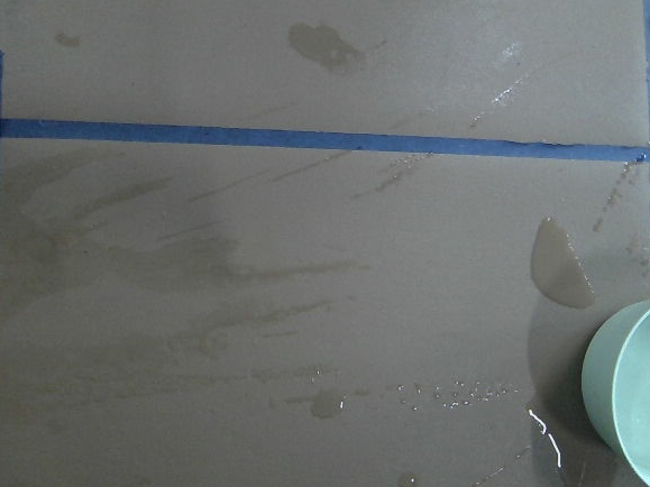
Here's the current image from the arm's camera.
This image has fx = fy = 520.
Query: Depth to the spot at [568, 125], please.
A) 694 millimeters
B) 327 millimeters
Result: B
Query: Give the depth of the spot at [632, 415] relative to the camera.
A) 317 millimeters
B) 156 millimeters
C) 77 millimeters
Result: A
Query: Guess how far the spot at [647, 64] is from the lens.
A) 167 millimeters
B) 337 millimeters
Result: B
